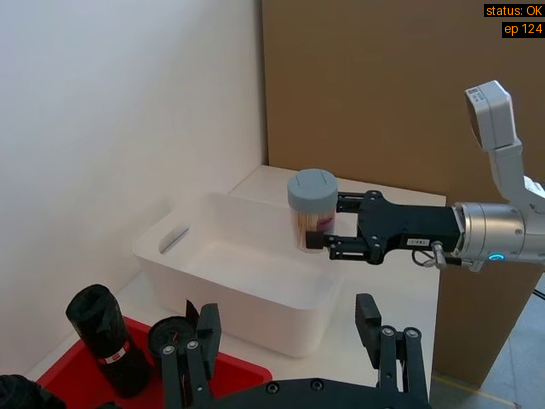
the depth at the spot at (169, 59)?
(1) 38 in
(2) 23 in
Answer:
(2)
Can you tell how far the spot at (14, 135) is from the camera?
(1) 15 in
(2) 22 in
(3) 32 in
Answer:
(1)
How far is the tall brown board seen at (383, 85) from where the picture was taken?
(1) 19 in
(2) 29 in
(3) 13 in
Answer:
(2)
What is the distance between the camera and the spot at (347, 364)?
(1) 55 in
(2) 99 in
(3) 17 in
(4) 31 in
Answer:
(3)
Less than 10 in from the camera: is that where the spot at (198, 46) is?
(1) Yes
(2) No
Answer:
(2)
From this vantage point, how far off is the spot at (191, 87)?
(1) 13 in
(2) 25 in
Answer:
(2)
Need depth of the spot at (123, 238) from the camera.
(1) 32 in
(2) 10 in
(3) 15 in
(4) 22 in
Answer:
(4)
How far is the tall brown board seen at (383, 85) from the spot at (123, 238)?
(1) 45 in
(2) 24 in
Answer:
(2)
